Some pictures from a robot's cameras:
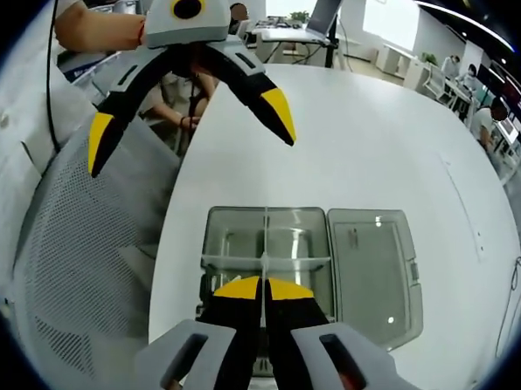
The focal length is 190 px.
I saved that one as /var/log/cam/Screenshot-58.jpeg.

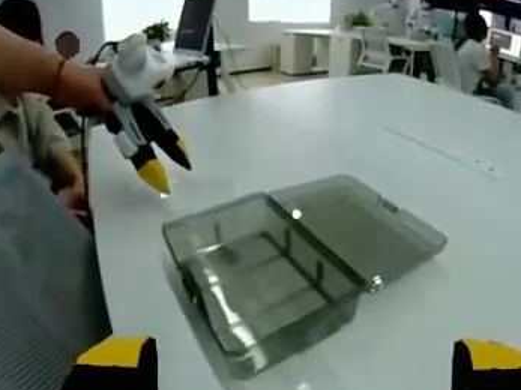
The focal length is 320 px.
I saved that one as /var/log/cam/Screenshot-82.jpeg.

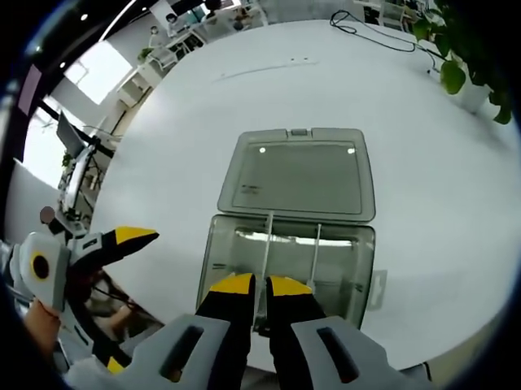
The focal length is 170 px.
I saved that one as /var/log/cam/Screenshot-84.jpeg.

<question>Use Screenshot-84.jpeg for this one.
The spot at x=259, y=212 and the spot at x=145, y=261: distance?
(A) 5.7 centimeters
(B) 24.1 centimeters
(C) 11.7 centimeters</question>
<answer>(B)</answer>
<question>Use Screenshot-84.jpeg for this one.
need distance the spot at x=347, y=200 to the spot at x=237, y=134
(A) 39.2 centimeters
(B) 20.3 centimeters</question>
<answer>(B)</answer>
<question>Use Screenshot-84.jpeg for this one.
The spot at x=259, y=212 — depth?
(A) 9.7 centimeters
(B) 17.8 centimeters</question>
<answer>(B)</answer>
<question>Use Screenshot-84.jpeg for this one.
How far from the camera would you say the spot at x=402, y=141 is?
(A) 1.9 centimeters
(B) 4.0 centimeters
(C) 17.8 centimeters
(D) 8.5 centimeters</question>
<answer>(C)</answer>
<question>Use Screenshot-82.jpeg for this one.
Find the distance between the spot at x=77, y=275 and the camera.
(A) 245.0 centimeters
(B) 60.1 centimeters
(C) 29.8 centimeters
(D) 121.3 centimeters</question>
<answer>(C)</answer>
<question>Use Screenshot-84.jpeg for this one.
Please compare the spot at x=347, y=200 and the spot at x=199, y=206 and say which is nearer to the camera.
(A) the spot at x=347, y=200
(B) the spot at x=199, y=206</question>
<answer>(A)</answer>
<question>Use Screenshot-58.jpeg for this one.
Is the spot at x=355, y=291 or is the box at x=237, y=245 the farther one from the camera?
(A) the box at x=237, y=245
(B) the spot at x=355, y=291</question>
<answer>(A)</answer>
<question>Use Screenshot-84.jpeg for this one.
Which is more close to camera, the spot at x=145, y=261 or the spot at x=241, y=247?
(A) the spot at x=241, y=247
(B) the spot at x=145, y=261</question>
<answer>(A)</answer>
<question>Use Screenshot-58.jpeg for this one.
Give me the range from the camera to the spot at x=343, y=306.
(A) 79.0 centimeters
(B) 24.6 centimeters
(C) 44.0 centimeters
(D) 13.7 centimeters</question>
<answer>(D)</answer>
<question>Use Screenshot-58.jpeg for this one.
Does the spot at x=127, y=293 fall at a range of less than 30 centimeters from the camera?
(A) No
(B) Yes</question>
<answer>(B)</answer>
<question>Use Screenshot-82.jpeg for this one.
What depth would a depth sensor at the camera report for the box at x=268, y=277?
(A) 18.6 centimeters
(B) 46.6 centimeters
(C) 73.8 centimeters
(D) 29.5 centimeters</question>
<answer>(D)</answer>
